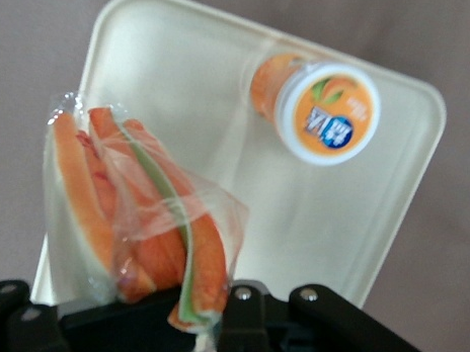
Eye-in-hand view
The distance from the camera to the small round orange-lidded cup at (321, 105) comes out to twenty centimetres.
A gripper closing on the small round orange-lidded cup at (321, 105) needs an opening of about five centimetres.
